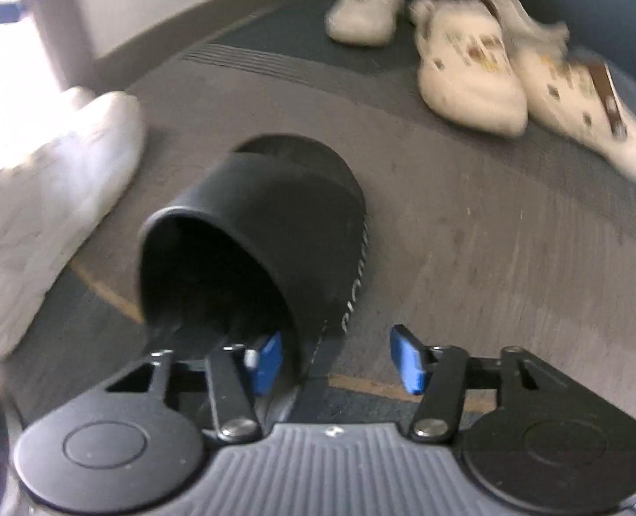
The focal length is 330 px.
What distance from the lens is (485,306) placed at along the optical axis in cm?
20.5

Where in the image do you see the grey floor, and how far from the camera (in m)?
[485, 255], 0.224 m

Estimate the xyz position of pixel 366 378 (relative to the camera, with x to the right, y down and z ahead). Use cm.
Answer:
(2.8, 7.2, 18.7)

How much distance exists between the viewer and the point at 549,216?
0.782 feet

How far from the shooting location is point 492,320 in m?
0.199

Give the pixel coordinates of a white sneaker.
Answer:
(52, 211)

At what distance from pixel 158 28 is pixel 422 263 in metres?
0.495

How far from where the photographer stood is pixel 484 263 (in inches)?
8.68

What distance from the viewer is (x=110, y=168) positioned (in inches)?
9.54

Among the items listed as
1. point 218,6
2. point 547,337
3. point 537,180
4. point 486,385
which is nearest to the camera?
point 486,385

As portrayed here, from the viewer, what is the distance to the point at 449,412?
6.1 centimetres

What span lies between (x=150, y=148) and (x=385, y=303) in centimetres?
27.9

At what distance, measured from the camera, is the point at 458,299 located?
20.8cm

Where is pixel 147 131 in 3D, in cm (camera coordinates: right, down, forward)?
(-19.4, -14.2, 31.9)

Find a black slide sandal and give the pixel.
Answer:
[260,229]

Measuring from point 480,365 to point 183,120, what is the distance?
35.7 centimetres

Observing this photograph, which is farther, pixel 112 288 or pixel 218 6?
pixel 218 6

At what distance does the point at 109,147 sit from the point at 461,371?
11.77 inches

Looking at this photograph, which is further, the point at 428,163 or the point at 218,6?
the point at 218,6

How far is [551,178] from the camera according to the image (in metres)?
0.260
